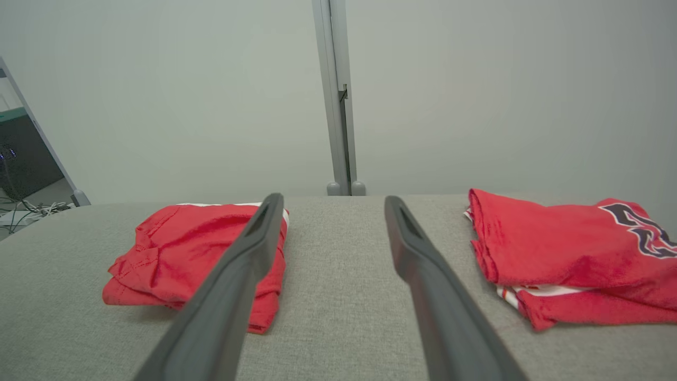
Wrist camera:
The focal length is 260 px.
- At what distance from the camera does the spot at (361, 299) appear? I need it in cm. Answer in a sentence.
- The spot at (361, 299) sits 24.5 cm from the camera.
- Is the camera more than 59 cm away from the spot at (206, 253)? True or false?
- False
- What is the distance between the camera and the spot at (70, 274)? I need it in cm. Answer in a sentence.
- The spot at (70, 274) has a depth from the camera of 31.9 cm.
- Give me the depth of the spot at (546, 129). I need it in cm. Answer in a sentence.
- The camera is separated from the spot at (546, 129) by 59.8 cm.
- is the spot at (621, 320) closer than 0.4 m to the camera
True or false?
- True
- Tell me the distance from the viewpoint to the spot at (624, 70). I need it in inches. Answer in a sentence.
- Seen from the camera, the spot at (624, 70) lies at a depth of 20.4 in.
